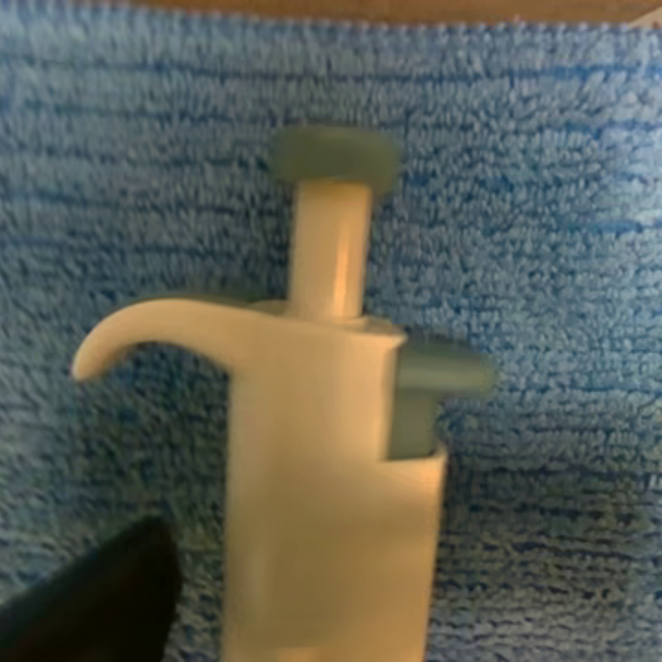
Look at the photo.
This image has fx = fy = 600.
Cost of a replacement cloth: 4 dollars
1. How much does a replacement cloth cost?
4 dollars
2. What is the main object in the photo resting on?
A blue, towel-like cloth
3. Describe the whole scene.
A pale pipette with a grey-green plunger cap and side button lies on a textured blue cloth. Its curved finger hook points to the left, and its lower end is out of view. A dark shape shows at the lower left corner, and a strip of brown surface is visible along the top.
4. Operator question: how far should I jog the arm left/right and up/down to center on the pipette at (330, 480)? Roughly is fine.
Move the gripper 1 centimetre to the left and 2 centimetres up.
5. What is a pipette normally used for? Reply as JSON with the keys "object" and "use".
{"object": "pipette", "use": "measuring and transferring small amounts of liquid"}
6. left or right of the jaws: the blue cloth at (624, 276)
Right for the blue cloth at (624, 276).
